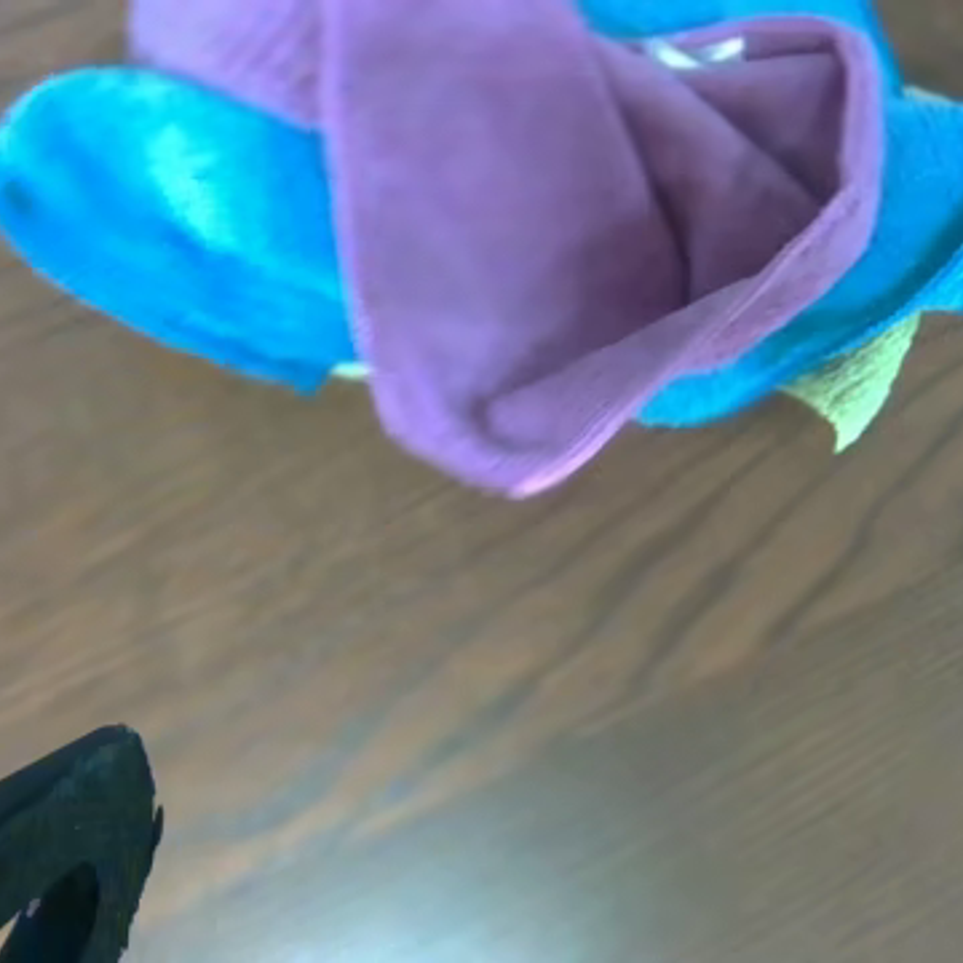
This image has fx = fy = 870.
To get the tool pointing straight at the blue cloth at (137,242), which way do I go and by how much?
left 12.3 centimetres, up 2.9 centimetres

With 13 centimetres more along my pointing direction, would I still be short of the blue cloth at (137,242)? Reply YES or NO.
YES

